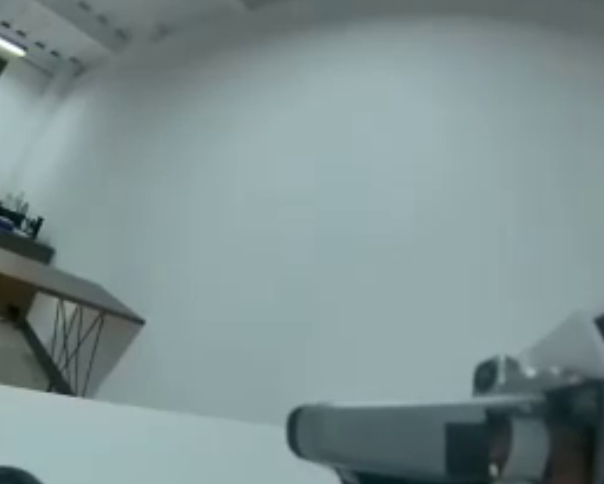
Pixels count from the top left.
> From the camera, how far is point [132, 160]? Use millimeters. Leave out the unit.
2184
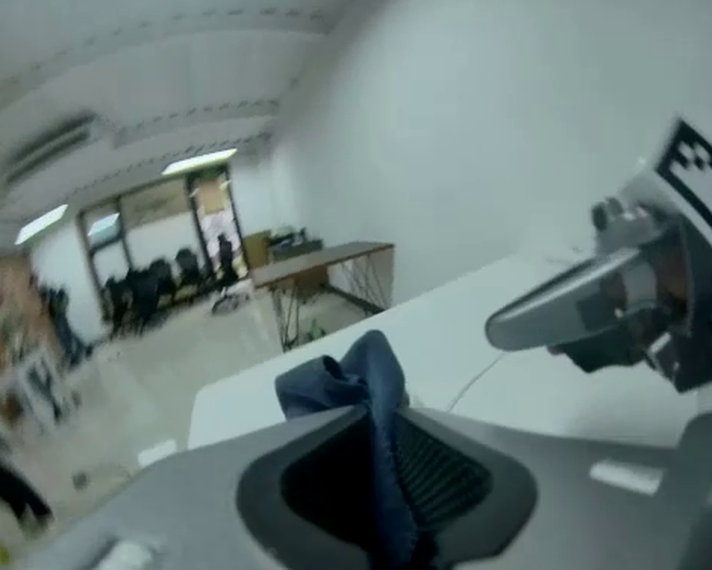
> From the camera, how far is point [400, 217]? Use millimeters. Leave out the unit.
1473
